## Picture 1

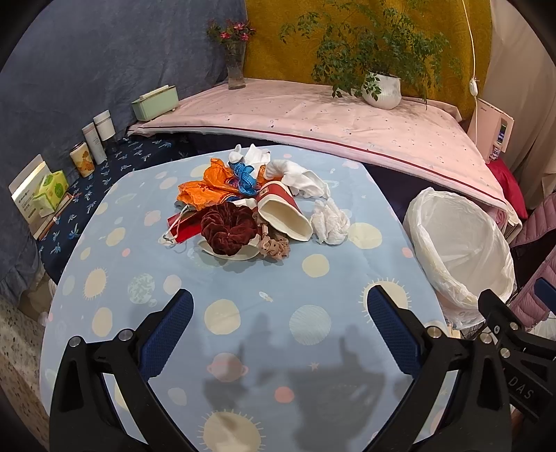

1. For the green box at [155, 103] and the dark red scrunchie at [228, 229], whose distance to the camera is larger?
the green box
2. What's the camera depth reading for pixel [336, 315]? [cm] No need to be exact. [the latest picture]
22 cm
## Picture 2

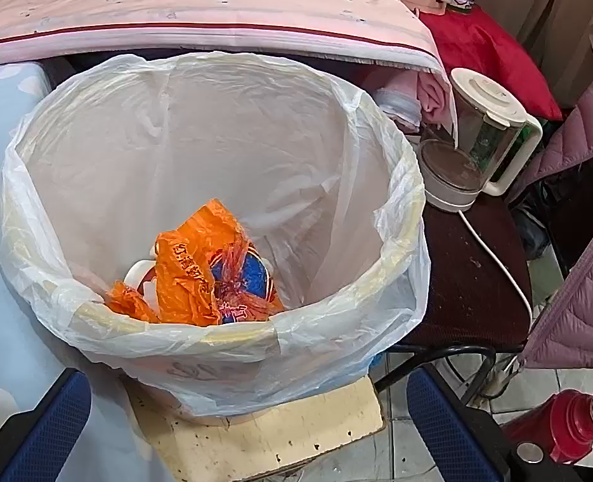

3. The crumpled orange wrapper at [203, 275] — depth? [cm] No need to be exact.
30 cm
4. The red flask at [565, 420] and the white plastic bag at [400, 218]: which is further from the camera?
the red flask
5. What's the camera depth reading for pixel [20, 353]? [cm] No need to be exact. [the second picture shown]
14 cm
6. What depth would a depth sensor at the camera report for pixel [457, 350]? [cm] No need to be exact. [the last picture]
52 cm
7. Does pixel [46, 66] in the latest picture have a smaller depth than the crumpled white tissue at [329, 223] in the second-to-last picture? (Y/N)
N
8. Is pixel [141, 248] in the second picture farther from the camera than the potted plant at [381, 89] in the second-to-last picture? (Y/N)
N
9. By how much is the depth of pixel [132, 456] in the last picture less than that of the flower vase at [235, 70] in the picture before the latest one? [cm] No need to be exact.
72 cm
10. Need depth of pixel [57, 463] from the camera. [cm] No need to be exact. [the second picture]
7 cm
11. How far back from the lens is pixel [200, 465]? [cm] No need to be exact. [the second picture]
32 cm
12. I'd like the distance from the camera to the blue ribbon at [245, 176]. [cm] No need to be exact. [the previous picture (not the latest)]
33 cm
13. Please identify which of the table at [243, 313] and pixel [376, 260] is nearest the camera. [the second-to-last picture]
the table at [243, 313]
